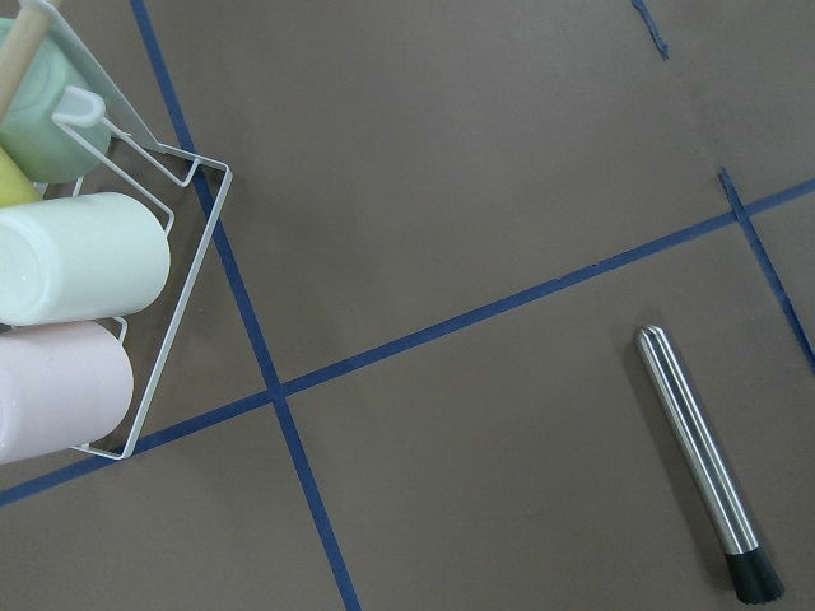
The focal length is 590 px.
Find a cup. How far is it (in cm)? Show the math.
Position in the image: (83, 257)
Edges: (75, 197), (88, 318)
Span in pixels = sqrt((88 - 75)^2 + (318 - 197)^2) = 122 px
True span ≈ 6.6 cm
Distance = focal length * true span / span in pixels = 590 * 6.6 / 122 = 31.9 cm
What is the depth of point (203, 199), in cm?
45.6
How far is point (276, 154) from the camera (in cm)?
46.7
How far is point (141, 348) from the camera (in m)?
0.434
